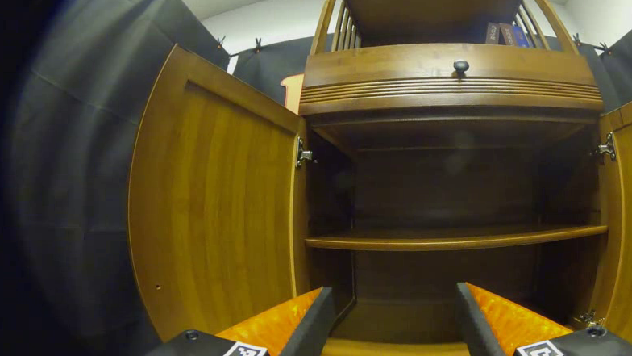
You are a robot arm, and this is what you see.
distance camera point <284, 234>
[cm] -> 40.6
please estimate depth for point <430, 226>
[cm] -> 69.3
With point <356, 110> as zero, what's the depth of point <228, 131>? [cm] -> -11.4
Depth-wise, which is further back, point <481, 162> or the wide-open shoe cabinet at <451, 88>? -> point <481, 162>
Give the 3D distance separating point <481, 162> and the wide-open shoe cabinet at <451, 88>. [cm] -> 39.4
